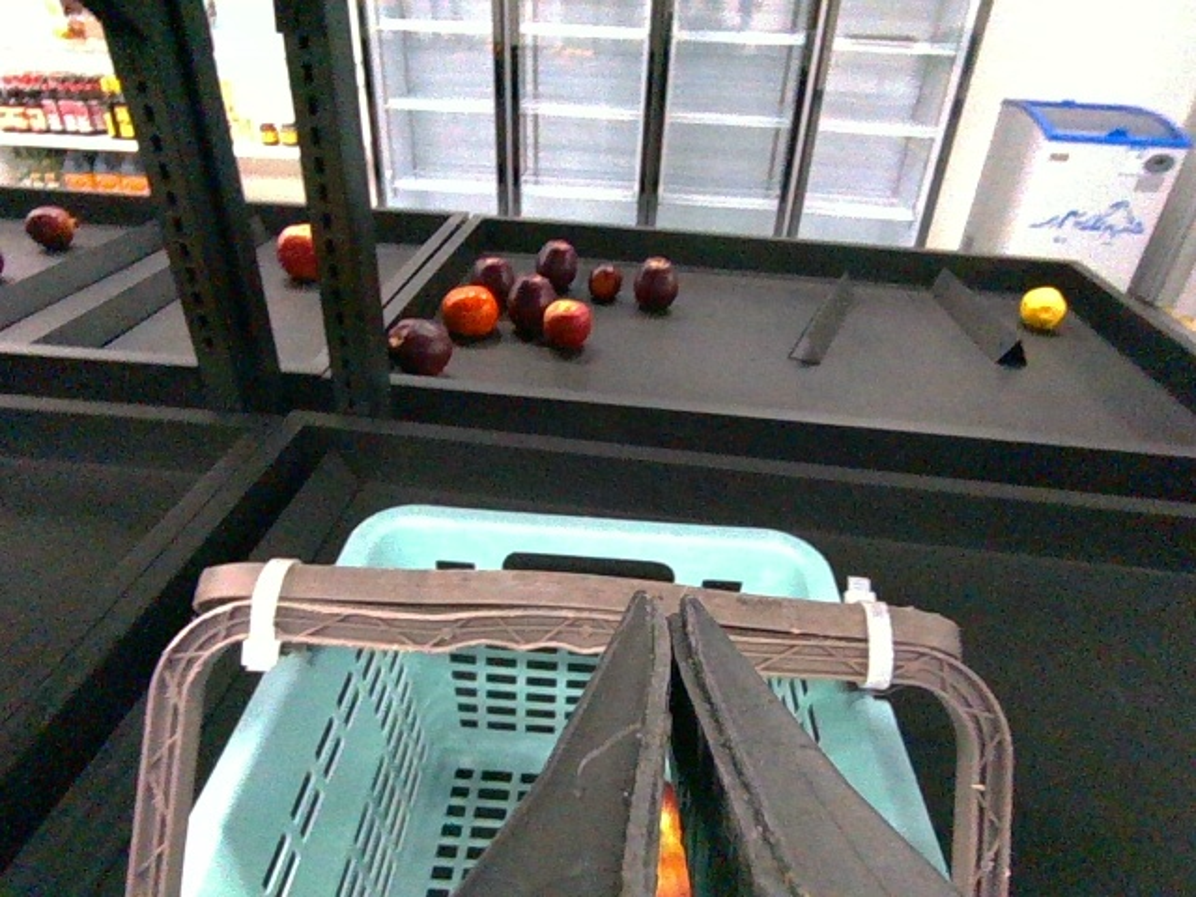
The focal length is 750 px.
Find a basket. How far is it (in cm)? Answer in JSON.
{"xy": [370, 770], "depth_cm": 43.6}
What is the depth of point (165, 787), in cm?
24.8
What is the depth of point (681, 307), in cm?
137.4
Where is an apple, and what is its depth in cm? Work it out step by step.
Pixel: (567, 318)
Edges: (568, 299), (568, 348)
Span in pixels = 348 - 299 = 49 px
Real span ≈ 7.6 cm
Depth = focal length × real span / span in pixels = 750 × 7.6 / 49 = 116.3 cm
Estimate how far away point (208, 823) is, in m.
0.289
